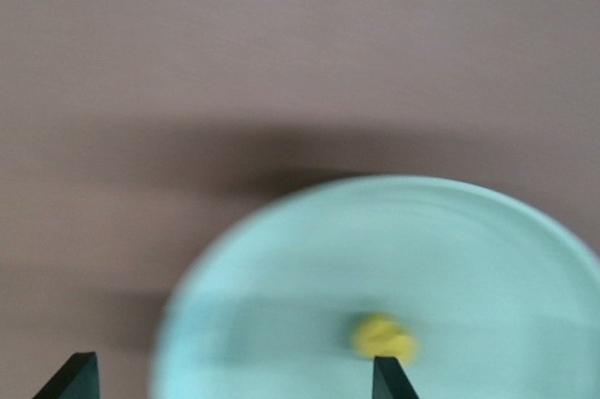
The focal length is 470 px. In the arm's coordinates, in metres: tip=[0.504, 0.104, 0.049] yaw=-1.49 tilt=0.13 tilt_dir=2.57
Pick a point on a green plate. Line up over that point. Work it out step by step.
Green plate: at (516, 314)
Where the gripper would land: (253, 309)
Gap right in the image: about 0.115 m
Gap up in the image: about -0.001 m
Image right, in the arm's axes = (cos(yaw), sin(yaw)) = (cos(-1.49), sin(-1.49)) = (0.081, -0.997)
Image up, in the arm's axes = (-sin(yaw), cos(yaw)) = (0.997, 0.081)
Move = gap right * image right + gap up * image up = 0.115 * (0.081, -0.997) + (-0.001) * (0.997, 0.081) = (0.008, -0.115) m
Target = tip + move = (0.504, 0.104) + (0.008, -0.115) = (0.512, -0.011) m
Distance to move = sqrt(0.008^2 + (-0.115)^2) = 0.115 m
Lined up already (within 0.02 m)? 0.115 >= 0.02, so no
